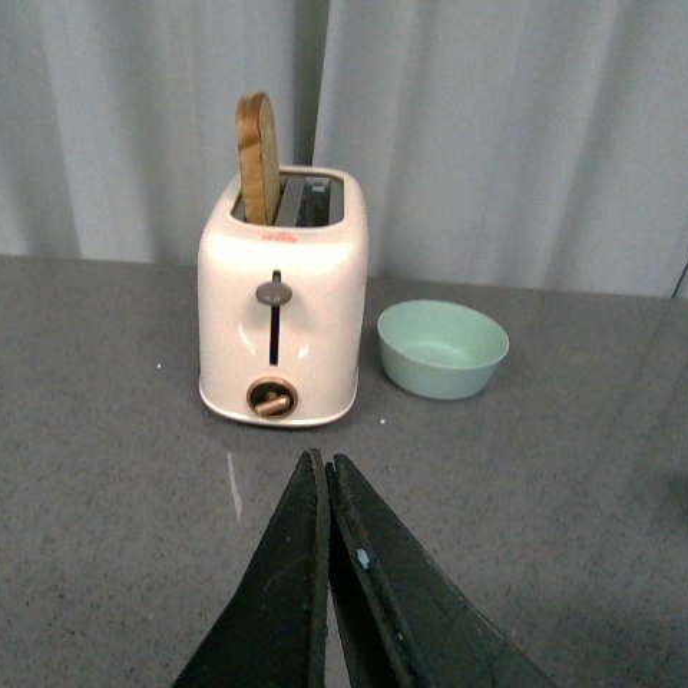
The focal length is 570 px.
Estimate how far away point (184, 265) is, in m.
0.772
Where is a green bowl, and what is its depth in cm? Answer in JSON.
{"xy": [443, 350], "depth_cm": 58.6}
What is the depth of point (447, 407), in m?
0.510
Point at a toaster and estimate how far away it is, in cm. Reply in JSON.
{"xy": [280, 285], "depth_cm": 37.8}
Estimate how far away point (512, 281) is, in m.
0.730
